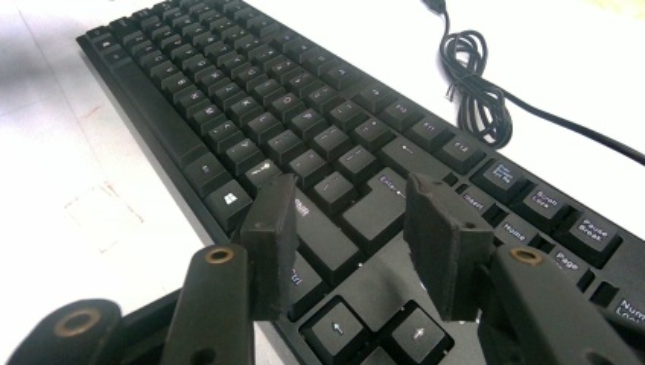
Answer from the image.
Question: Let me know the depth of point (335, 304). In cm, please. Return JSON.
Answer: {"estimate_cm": 11.9}

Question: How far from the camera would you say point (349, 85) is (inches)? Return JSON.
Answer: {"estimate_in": 7.7}

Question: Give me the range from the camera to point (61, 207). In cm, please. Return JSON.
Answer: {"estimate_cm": 17.4}

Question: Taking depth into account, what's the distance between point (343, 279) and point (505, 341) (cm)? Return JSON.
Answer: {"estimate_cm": 7.0}

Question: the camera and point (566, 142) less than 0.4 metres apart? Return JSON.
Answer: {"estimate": true}

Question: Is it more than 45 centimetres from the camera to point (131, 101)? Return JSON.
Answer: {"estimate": false}

